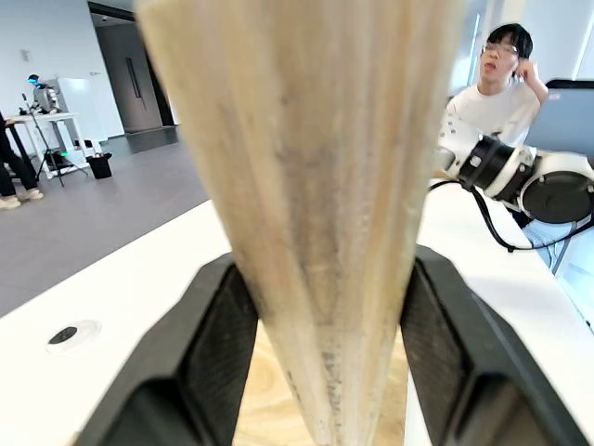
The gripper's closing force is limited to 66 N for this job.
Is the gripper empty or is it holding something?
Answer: It is holding a pale wooden piece between its two black fingers.
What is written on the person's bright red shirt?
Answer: The shirt is white, not red.
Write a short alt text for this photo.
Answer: A gripper's black fingers hold a pale wooden piece above a white table, with a person and a robot arm in the background.
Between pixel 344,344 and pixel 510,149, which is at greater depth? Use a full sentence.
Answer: Comparing how far pixel 344,344 and pixel 510,149 are from the camera, the farther is pixel 510,149.
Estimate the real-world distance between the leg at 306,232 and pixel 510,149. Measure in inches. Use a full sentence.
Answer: distance from the leg at 306,232 to pixel 510,149 is roughly 13.7 inches
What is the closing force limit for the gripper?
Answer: The closing force limit is 66 N.
